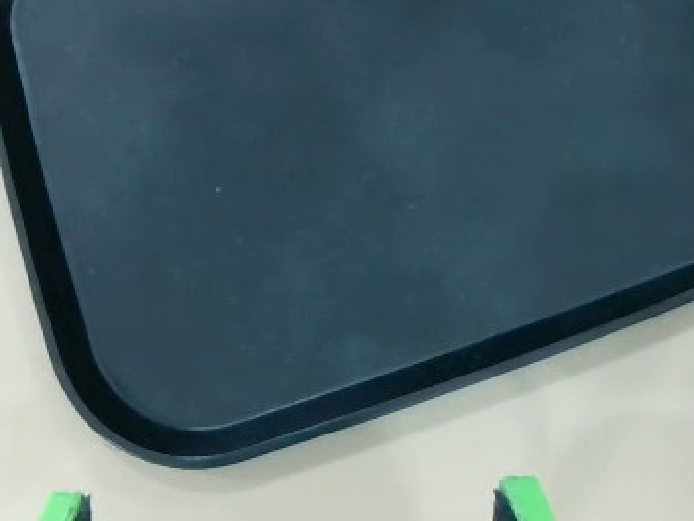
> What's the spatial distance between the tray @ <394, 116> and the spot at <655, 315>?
13 centimetres
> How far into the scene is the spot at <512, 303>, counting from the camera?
28 centimetres
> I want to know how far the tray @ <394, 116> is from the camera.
29 centimetres
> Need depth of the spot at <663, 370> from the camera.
28 centimetres
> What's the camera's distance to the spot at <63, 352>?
26 centimetres
